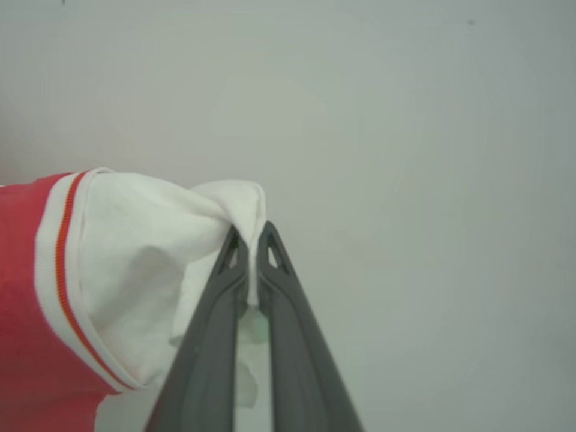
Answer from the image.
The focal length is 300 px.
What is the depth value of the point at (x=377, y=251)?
Somewhere near 27.8 cm.
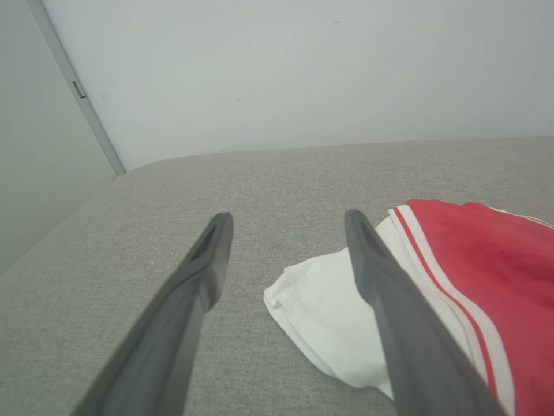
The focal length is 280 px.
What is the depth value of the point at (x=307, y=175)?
Somewhere near 35.1 cm.
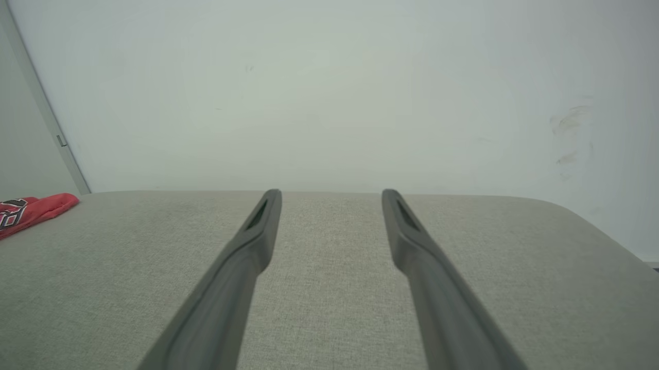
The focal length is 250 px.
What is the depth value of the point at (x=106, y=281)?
Somewhere near 30.1 cm.
